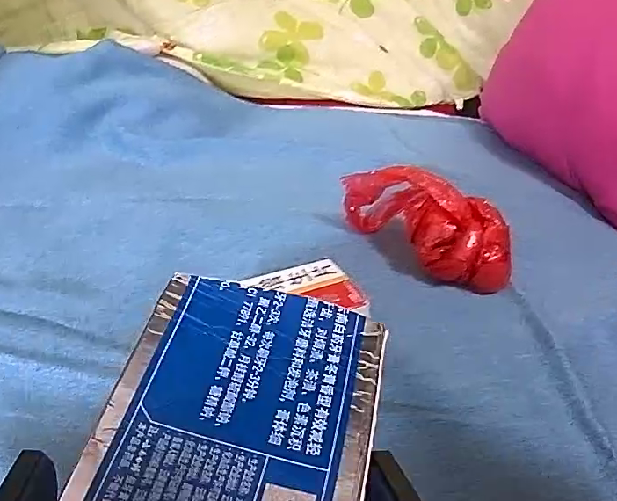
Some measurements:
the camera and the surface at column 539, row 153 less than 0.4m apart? no
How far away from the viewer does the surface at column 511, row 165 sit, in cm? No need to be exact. That's 61cm.
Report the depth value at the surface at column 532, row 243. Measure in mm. Looks like 421mm.
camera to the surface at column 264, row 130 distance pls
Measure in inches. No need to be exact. The depth is 24in.
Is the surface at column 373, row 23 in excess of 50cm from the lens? yes
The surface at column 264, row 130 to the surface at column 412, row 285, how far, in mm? ~309mm
